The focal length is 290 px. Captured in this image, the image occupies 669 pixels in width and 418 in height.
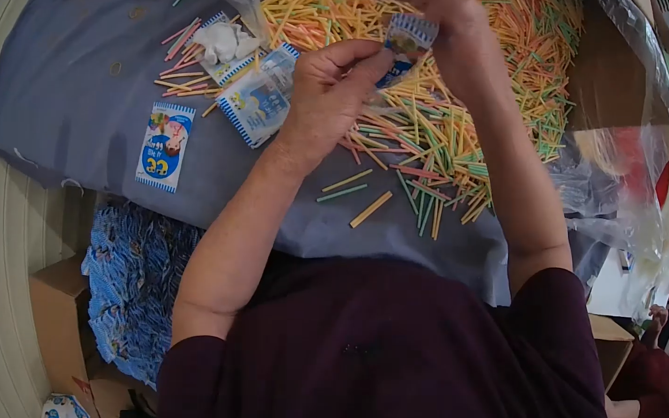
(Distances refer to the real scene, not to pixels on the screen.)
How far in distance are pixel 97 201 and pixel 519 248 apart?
2.750 feet

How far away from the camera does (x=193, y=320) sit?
25.0cm

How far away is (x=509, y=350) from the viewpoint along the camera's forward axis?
0.176 meters

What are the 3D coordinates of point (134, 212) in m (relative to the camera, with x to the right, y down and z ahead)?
(-0.405, 0.005, 0.485)

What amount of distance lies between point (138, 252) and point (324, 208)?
1.393 feet

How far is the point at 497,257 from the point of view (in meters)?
0.371

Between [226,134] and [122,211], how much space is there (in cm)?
35.8

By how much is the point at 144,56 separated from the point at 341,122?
307 mm

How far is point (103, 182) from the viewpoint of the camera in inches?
11.76

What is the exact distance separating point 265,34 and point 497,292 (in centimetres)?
47.5

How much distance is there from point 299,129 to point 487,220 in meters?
0.293

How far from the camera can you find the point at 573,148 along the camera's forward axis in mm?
364

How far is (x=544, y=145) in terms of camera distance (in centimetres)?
36.1

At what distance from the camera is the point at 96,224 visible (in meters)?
0.461

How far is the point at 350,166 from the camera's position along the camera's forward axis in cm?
33.7

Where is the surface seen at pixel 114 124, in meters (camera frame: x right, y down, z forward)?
(-0.291, -0.115, 0.289)

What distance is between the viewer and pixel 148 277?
0.491 m

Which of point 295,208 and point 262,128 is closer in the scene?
point 262,128

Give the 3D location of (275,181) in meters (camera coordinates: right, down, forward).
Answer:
(-0.050, -0.024, 0.240)

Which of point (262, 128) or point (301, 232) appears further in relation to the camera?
point (301, 232)
